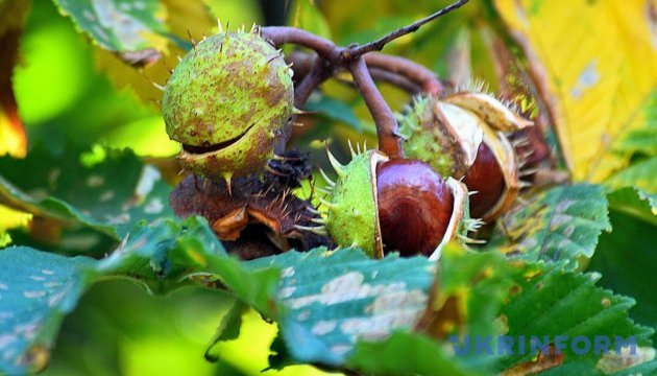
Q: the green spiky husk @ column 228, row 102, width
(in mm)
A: 43 millimeters
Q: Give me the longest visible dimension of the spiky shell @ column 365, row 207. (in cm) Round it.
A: 5 centimeters
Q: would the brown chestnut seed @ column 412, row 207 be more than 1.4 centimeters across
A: Yes
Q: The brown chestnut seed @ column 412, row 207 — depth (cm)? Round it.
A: 41 centimeters
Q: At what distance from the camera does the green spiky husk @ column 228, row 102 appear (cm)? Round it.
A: 41 centimeters
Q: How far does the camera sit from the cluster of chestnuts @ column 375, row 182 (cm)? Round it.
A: 42 centimeters
